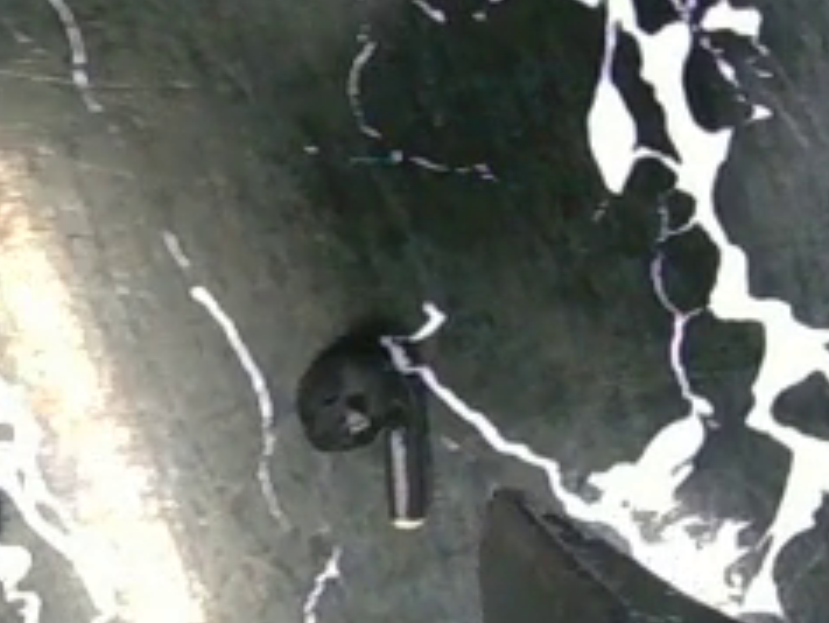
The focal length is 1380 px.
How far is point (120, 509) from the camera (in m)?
0.238
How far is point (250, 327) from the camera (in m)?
0.224
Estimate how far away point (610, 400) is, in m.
0.216
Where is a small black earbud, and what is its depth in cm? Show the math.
Pixel: (362, 414)
Opposite edges: (333, 345), (415, 523)
Size in pixels = sqrt((415 - 333)^2 + (523 - 345)^2) = 196 px
True size: about 3.2 cm
Depth = focal length * true size / size in pixels = 1380 * 3.2 / 196 = 22.5 cm
